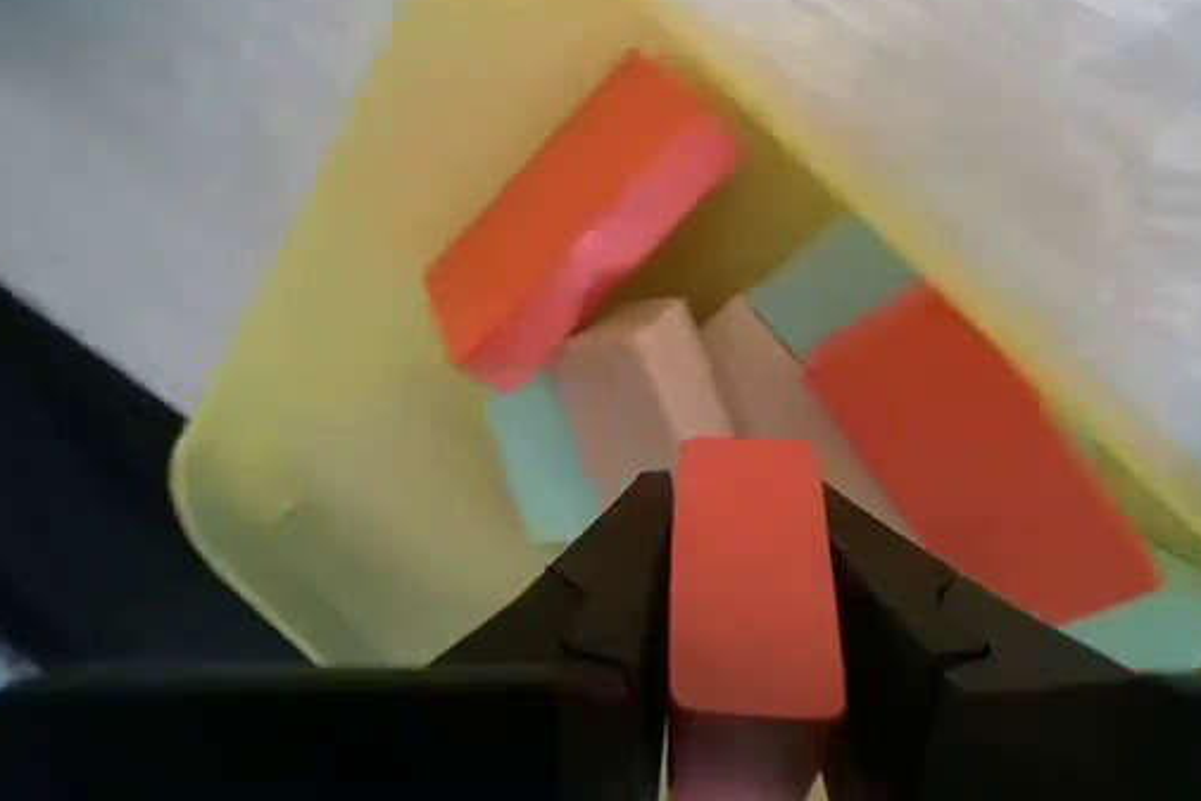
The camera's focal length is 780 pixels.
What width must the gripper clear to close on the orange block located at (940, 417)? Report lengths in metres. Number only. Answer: 0.028
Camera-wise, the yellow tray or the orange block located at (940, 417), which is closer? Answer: orange block
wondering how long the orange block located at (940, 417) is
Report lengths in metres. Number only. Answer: 0.061
